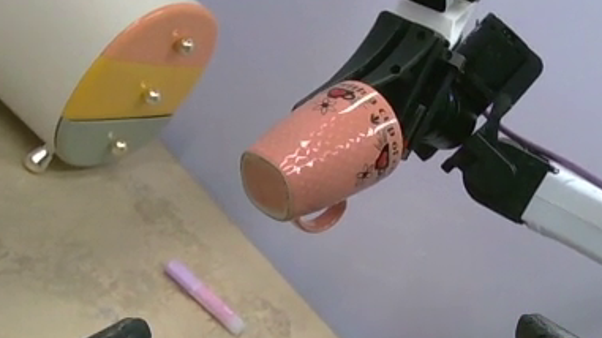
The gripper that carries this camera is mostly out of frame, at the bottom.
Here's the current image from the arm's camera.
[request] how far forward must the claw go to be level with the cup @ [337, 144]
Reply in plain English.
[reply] The cup @ [337, 144]: 19.5 centimetres.
